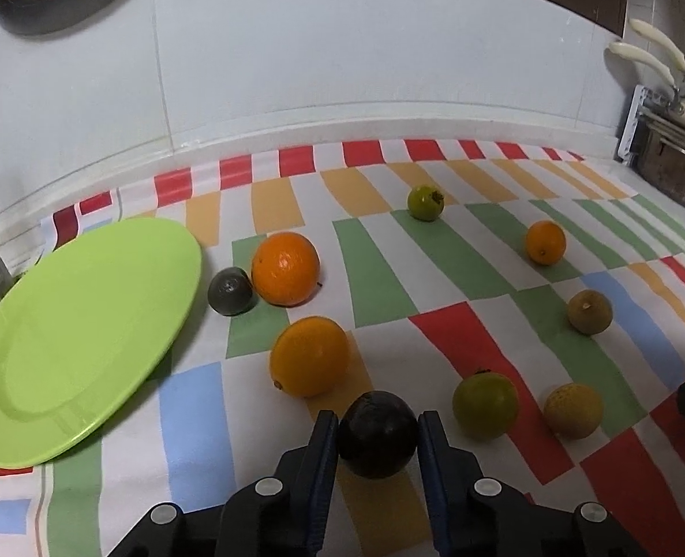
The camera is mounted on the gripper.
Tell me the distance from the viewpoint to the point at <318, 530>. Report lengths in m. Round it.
Around 0.07m.
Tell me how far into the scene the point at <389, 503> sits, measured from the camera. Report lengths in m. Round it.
About 0.11m.
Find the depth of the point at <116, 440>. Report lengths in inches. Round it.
5in from the camera.
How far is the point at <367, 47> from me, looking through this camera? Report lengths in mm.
Depth: 334mm.
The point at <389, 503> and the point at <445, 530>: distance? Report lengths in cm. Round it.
Straight line: 6cm.
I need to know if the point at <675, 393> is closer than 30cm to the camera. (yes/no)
yes
